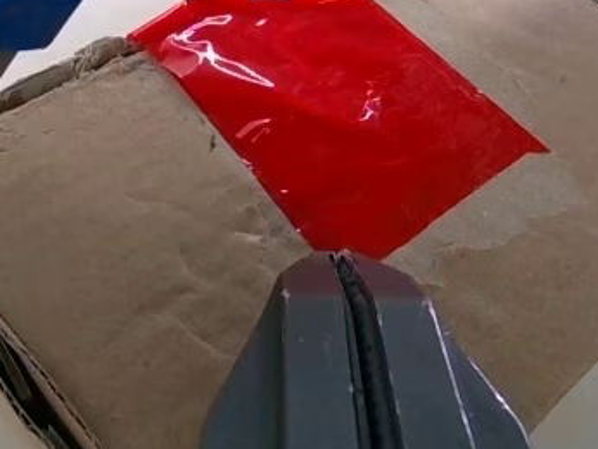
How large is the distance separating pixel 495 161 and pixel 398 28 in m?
0.04

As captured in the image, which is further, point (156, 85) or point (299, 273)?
point (156, 85)

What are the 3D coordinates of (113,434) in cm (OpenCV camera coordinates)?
(-2.6, 2.9, 9.3)

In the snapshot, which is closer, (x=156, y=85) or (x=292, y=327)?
(x=292, y=327)

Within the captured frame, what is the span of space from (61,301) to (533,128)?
0.322ft

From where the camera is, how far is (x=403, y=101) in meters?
0.14

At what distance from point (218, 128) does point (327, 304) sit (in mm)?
64

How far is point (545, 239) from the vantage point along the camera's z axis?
0.12 metres

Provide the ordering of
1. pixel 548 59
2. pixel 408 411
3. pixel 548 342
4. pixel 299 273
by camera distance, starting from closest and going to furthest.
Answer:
1. pixel 408 411
2. pixel 299 273
3. pixel 548 342
4. pixel 548 59

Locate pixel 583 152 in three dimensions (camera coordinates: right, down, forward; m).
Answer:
(0.058, -0.015, 0.139)

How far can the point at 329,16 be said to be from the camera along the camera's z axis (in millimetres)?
151

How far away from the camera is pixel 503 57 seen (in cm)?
15.1

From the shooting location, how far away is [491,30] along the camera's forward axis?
6.14 inches

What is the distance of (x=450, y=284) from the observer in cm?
11.6

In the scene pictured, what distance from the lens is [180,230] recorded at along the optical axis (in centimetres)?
11.4

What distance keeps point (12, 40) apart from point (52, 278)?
1.42 inches

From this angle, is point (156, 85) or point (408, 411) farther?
point (156, 85)

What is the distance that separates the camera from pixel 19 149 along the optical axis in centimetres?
11.9

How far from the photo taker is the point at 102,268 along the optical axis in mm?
107

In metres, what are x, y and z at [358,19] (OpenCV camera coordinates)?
(0.013, -0.046, 0.152)

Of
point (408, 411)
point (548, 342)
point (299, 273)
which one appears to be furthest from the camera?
point (548, 342)

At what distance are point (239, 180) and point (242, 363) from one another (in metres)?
0.05

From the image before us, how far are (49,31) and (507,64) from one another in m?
0.10
